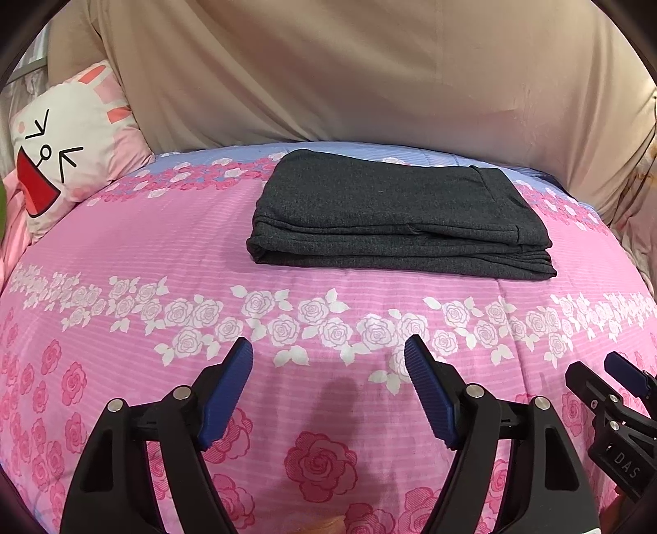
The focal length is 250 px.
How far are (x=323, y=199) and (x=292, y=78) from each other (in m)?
0.30

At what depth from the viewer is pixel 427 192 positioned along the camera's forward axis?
0.25m

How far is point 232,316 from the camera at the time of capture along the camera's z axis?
16.9 cm

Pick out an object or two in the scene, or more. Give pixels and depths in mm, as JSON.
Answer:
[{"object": "beige sheet", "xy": [349, 70], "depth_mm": 309}, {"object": "pink rose bedspread", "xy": [164, 255], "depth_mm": 213}]

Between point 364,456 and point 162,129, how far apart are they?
677mm

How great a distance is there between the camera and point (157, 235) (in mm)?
239

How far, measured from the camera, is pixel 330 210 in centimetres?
20.1

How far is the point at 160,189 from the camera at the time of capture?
1.087ft

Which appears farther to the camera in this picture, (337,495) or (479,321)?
(479,321)

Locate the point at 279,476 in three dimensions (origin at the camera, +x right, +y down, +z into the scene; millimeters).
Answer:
(-25, 100, 98)

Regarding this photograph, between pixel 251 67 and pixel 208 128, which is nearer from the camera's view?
pixel 251 67

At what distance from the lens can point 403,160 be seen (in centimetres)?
40.4

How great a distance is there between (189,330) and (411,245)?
0.597 ft

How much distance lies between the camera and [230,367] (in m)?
0.09

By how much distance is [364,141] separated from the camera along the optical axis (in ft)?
1.48

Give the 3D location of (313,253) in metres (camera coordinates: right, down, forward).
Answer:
(-0.012, -0.019, 0.196)

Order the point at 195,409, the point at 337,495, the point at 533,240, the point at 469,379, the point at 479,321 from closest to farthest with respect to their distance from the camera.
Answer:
1. the point at 195,409
2. the point at 337,495
3. the point at 469,379
4. the point at 479,321
5. the point at 533,240

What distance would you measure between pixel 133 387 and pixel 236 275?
120 mm
